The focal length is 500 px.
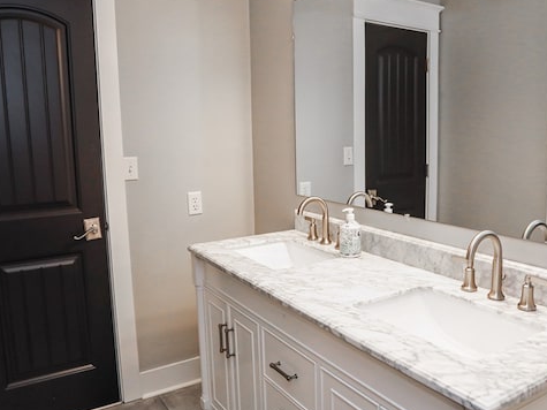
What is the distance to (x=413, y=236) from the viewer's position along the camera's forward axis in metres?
1.85

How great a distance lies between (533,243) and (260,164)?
1671 mm

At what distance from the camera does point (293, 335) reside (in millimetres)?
1549

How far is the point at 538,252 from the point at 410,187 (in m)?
0.56

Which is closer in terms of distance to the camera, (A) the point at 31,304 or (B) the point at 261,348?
(B) the point at 261,348

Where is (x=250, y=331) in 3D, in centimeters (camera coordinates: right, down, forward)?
(-8, 46, 182)

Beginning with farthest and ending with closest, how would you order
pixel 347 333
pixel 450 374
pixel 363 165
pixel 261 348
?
pixel 363 165 → pixel 261 348 → pixel 347 333 → pixel 450 374

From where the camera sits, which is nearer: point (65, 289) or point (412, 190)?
point (412, 190)

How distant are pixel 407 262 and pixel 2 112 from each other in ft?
6.00

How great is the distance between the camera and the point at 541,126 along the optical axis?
1.37 meters

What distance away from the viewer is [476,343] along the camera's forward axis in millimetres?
1408

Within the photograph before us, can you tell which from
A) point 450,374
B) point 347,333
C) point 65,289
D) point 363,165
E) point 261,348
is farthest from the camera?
point 65,289

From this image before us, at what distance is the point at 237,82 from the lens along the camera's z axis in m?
2.78

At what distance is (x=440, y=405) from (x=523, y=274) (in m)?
0.56

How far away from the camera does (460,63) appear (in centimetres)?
160

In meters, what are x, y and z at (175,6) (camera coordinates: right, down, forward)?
(-0.49, -1.01, 2.56)

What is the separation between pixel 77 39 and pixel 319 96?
1138mm

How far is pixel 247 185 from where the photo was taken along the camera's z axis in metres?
2.89

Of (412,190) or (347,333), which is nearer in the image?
(347,333)

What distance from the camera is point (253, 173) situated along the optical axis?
2.89m

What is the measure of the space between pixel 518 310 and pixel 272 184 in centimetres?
162

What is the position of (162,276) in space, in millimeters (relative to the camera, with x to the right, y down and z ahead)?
(-586, 383, 2714)

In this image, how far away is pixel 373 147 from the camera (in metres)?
2.02
